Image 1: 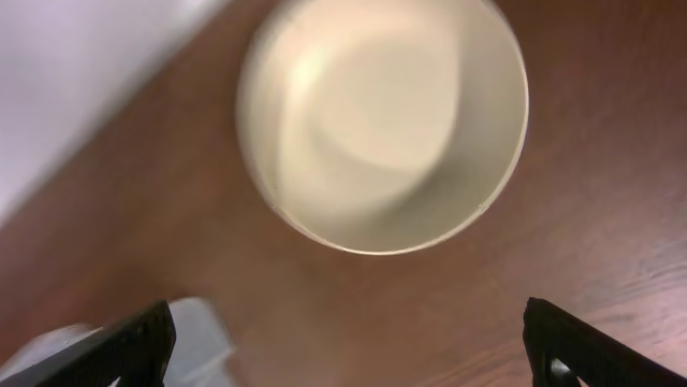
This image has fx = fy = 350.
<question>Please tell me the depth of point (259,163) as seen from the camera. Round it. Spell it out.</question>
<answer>twenty-seven centimetres</answer>
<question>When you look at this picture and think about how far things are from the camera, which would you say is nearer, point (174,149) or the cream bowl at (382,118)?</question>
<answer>the cream bowl at (382,118)</answer>
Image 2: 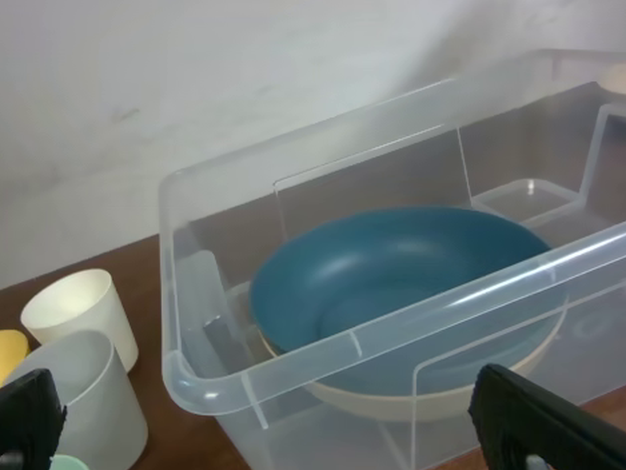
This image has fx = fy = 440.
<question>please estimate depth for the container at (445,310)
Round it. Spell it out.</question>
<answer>seventeen centimetres</answer>
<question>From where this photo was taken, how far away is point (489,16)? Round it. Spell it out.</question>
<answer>sixty-three centimetres</answer>
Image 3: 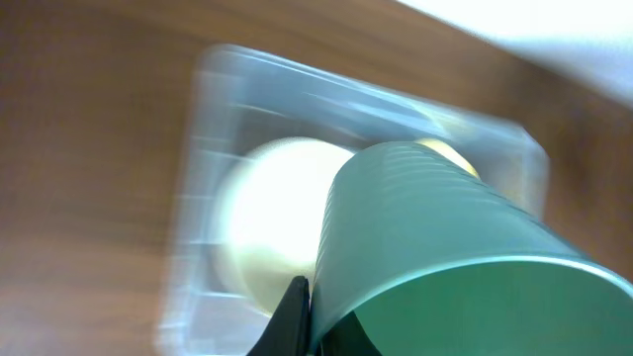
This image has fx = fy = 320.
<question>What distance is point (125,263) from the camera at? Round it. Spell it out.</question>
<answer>thirty-seven centimetres</answer>
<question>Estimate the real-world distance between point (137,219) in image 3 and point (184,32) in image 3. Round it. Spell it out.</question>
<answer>twenty-three centimetres</answer>
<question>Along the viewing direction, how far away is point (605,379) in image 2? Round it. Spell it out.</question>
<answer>twenty-seven centimetres</answer>
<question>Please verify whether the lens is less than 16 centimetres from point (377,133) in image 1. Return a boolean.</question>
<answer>false</answer>
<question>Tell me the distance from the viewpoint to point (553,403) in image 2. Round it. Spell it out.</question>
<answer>eight centimetres</answer>
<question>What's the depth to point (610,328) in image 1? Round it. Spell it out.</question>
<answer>twenty-five centimetres</answer>
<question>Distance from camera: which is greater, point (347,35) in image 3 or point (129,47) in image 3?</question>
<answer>point (347,35) in image 3</answer>
